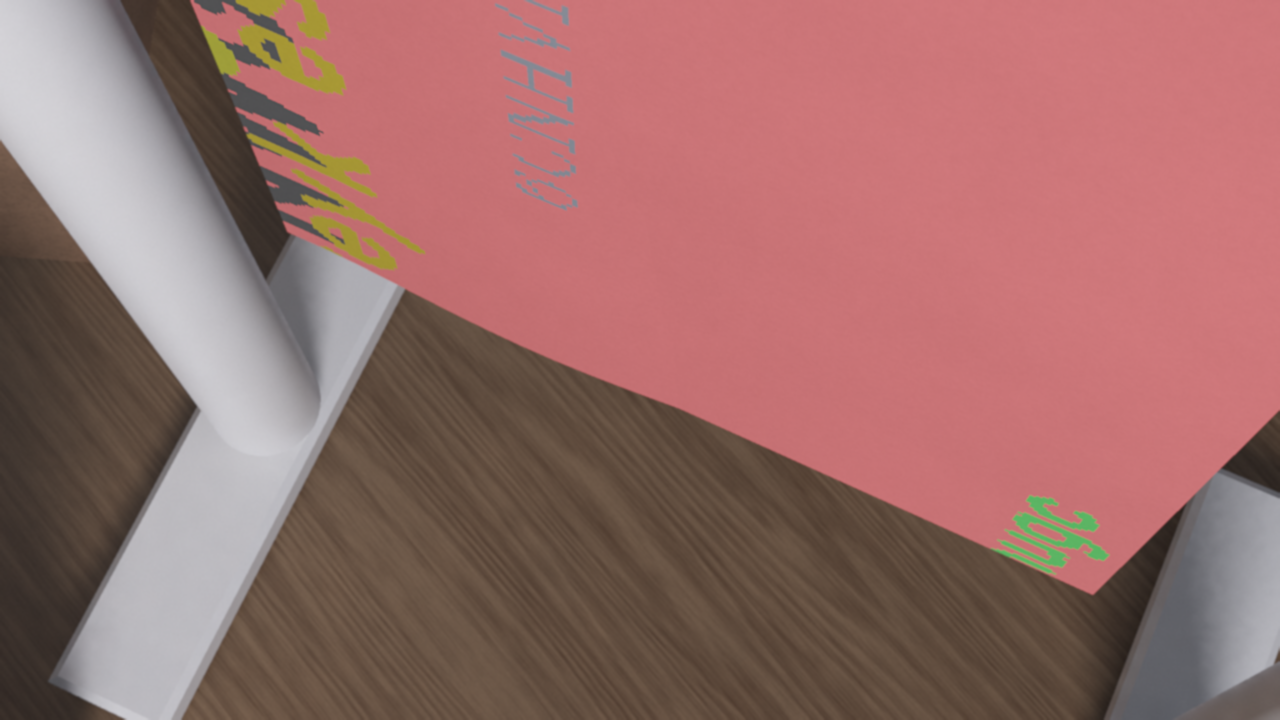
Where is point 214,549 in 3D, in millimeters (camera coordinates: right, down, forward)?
(-100, 44, 474)

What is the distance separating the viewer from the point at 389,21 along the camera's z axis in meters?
0.193

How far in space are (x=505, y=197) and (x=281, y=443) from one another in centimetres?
26.6

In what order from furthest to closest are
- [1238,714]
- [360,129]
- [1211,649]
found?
1. [1211,649]
2. [1238,714]
3. [360,129]

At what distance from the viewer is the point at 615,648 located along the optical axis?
0.479 meters

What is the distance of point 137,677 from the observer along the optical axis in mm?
465

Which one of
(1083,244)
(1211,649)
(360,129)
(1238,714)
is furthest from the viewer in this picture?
(1211,649)

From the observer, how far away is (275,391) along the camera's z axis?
1.461 feet

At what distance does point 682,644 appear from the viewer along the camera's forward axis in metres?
0.479

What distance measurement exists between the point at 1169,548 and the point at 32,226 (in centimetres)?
28.4

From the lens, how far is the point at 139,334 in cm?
50.3

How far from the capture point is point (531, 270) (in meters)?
0.239

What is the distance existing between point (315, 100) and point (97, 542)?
29.1 centimetres

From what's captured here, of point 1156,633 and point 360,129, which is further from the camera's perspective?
point 1156,633

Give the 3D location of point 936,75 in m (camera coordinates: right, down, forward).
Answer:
(0.023, -0.022, 0.157)

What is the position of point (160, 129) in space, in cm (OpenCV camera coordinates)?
(-7.7, -3.7, 32.6)

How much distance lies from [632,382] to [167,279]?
136 mm

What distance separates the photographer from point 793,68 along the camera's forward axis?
16.6cm

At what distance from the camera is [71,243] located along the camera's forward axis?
497 millimetres

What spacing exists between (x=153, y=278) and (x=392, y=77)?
0.565 feet

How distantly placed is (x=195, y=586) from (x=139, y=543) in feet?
0.056

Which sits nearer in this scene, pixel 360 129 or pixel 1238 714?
pixel 360 129
